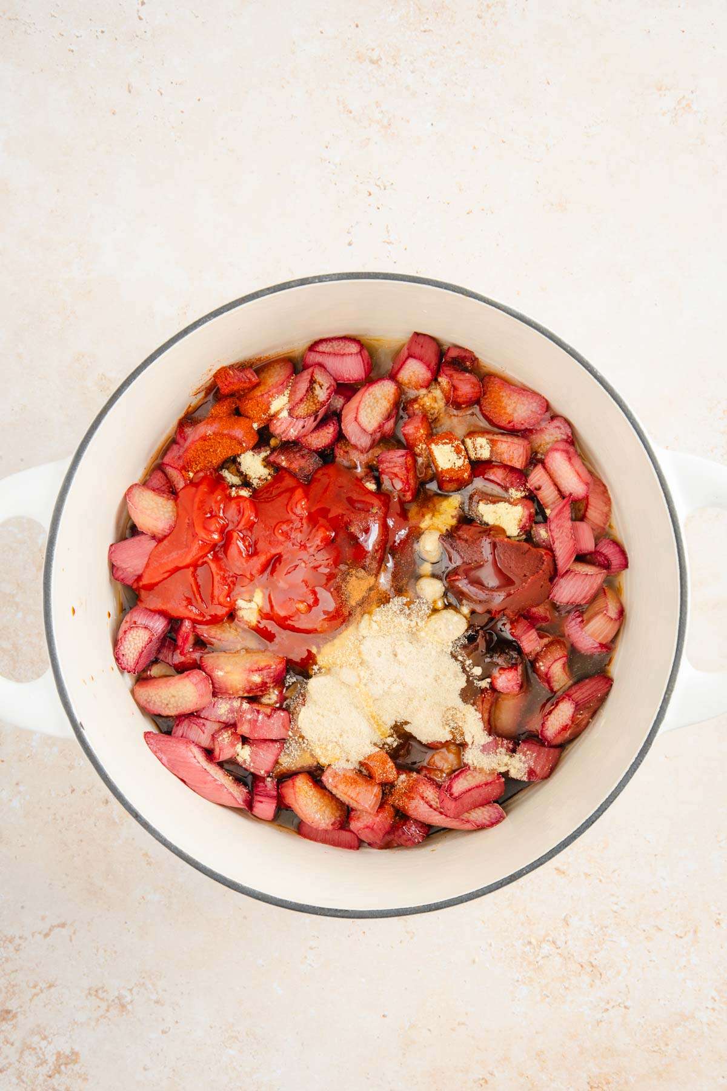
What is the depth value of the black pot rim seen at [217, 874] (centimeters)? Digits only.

45

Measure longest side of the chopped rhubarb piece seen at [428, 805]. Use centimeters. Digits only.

5

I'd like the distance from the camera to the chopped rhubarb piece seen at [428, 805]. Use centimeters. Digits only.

48

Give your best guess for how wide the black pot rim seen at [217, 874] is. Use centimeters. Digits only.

25

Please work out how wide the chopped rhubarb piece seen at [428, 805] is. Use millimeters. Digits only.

17

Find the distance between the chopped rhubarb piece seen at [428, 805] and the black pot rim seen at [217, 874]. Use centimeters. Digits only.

10

